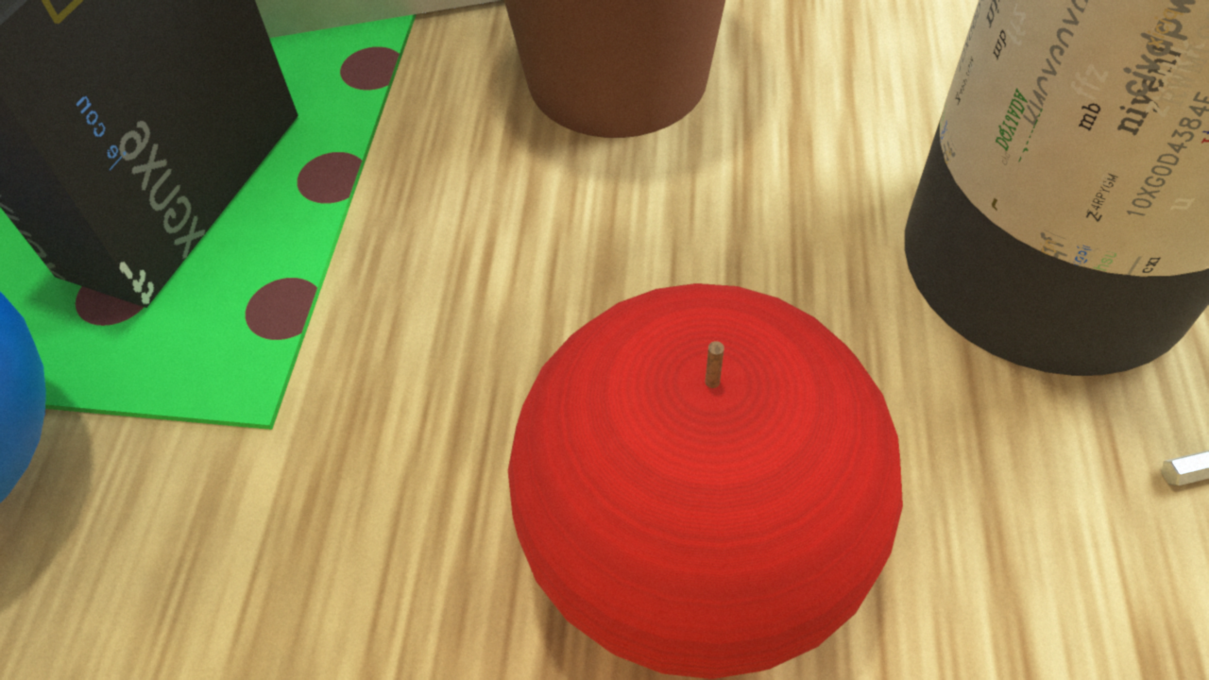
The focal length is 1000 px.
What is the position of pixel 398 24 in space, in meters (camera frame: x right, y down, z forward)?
(-0.067, -0.103, 0.328)

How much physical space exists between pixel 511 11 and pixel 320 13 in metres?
0.081

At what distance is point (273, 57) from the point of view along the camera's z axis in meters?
0.284

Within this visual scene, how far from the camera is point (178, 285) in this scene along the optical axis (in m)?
0.269

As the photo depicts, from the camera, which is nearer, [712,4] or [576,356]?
[576,356]

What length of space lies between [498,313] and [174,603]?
0.336 feet

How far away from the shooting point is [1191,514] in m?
0.226

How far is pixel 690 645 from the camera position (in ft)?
0.555

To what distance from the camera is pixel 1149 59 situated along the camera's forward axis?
0.573ft

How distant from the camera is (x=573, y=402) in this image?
0.174 metres

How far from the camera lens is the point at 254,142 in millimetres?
287

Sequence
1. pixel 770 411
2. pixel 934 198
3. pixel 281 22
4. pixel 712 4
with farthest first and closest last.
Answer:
pixel 281 22 > pixel 712 4 > pixel 934 198 > pixel 770 411

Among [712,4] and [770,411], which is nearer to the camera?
[770,411]

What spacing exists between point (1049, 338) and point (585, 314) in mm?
113

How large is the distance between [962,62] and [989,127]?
0.068ft

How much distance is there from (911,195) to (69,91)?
21.3 cm

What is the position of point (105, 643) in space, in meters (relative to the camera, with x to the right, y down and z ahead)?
(-0.108, 0.066, 0.217)

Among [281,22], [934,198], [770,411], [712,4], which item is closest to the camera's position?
[770,411]

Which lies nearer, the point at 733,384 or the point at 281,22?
the point at 733,384

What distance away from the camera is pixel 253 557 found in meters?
0.227

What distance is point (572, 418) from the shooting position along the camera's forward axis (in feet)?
0.565

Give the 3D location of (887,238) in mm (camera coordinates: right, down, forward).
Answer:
(77, -28, 274)

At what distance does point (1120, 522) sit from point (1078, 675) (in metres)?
0.038
